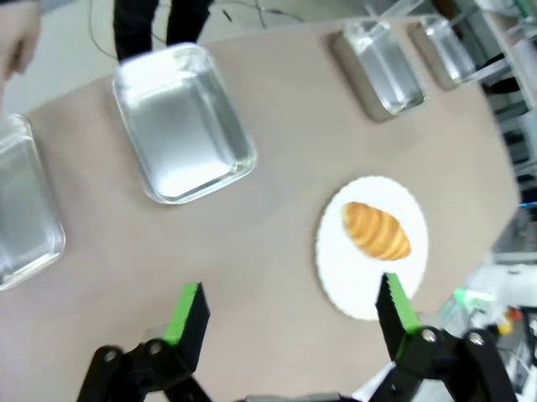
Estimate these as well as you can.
object width the bread (mm): 69
the bread z distance from camera (mm): 414
